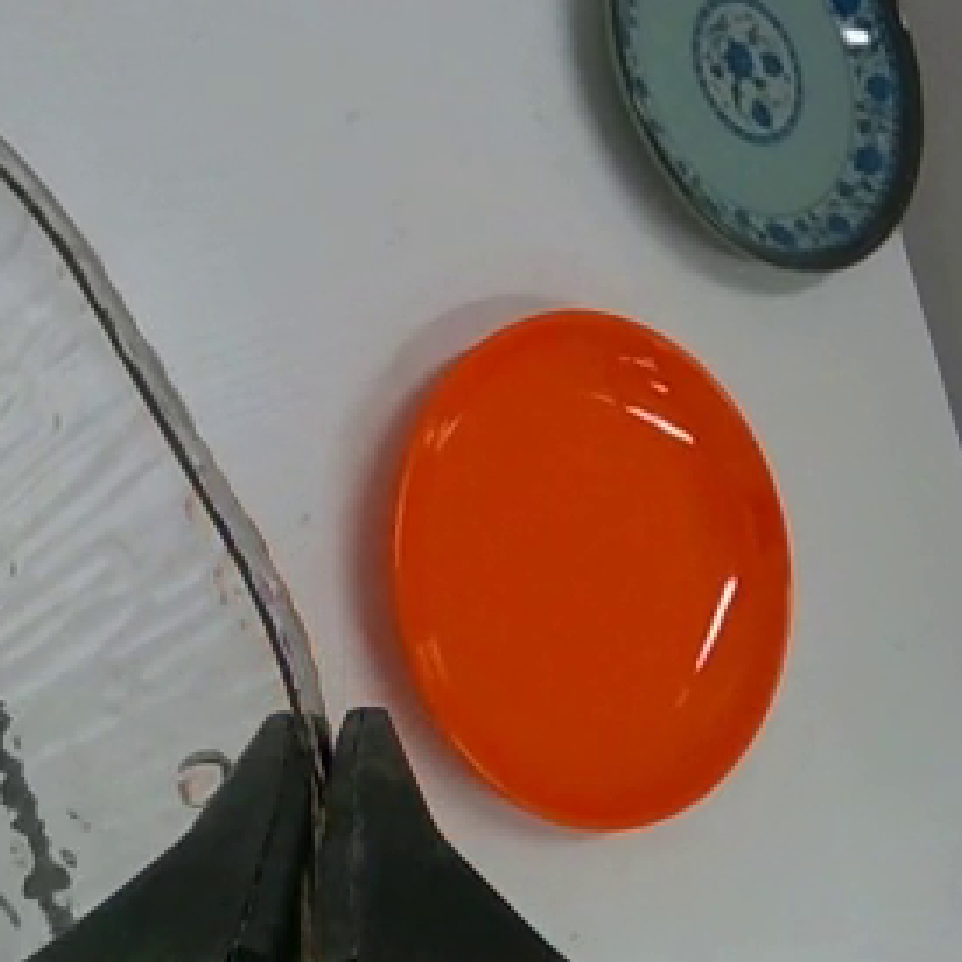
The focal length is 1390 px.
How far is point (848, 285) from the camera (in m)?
0.502
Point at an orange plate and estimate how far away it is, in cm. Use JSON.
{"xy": [592, 564], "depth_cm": 41.4}
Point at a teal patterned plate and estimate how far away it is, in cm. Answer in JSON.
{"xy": [764, 54], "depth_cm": 48.4}
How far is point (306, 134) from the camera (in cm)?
38.3
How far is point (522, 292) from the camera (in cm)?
41.8
